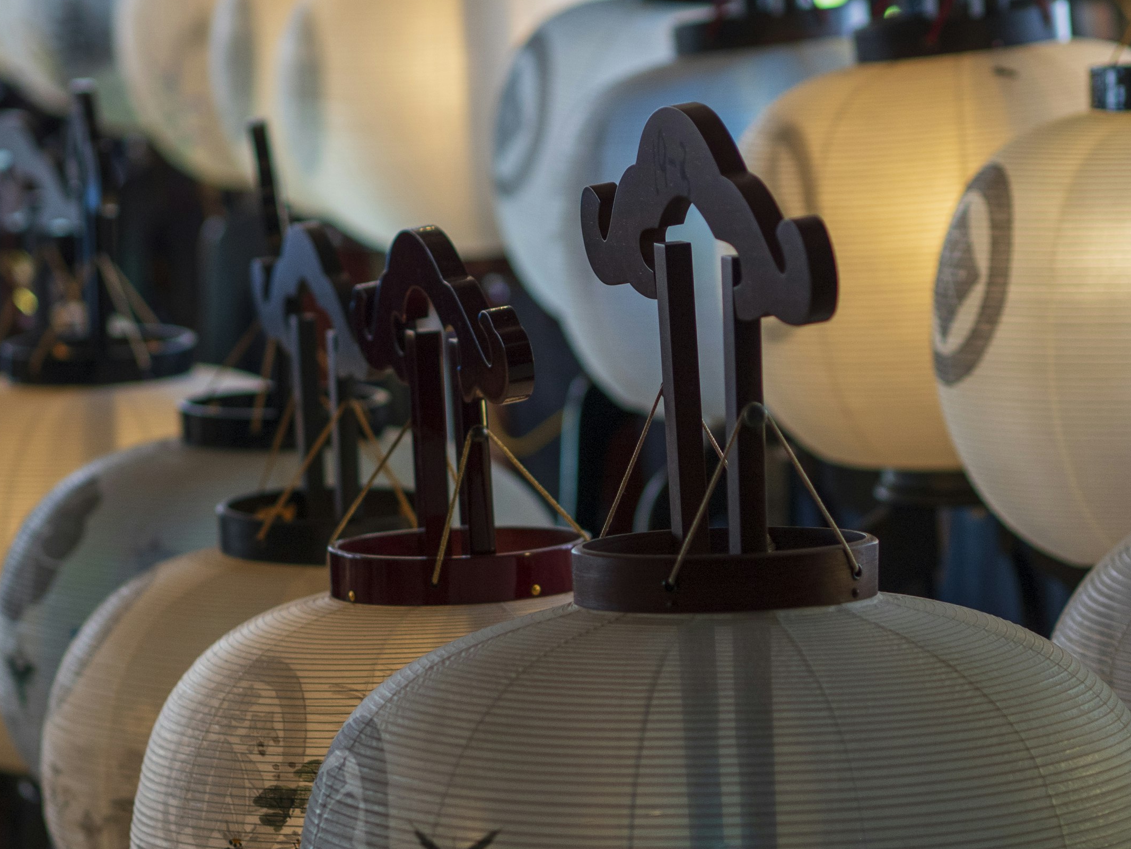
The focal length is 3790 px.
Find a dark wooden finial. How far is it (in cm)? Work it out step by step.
Position in the image: (748, 290)
Edges: (680, 106), (753, 551)
Size in the image = √((753 - 680)² + (551 - 106)²) = 451 px
Physical size ≈ 16.7 cm
Distance = focal length · physical size / size in the image = 3790 · 16.7 / 451 = 140.3 cm
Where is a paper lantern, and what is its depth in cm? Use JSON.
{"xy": [309, 693], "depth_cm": 155.4}
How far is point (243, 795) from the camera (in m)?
1.555
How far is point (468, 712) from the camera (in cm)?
137.5
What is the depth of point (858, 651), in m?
1.369
